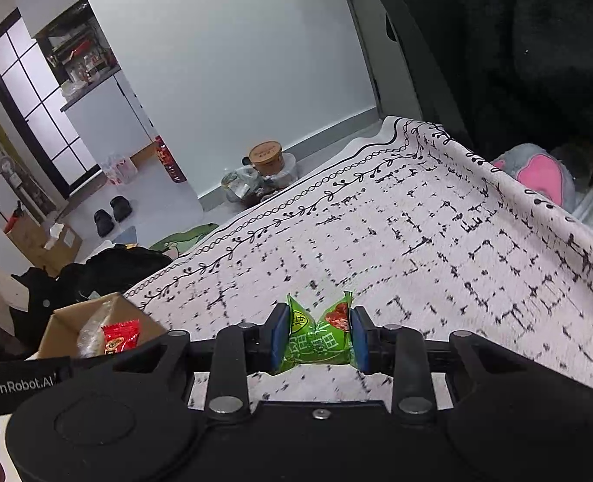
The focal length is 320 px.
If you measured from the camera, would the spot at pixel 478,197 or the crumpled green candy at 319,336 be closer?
crumpled green candy at 319,336

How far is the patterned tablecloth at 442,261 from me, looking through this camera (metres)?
0.269

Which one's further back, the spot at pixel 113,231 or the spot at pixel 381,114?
spot at pixel 113,231

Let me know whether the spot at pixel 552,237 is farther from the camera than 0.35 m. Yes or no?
no

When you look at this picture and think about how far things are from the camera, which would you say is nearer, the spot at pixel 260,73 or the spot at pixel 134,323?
spot at pixel 134,323

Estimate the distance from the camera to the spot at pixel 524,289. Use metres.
0.209

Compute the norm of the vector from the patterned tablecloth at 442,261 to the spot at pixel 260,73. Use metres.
1.145

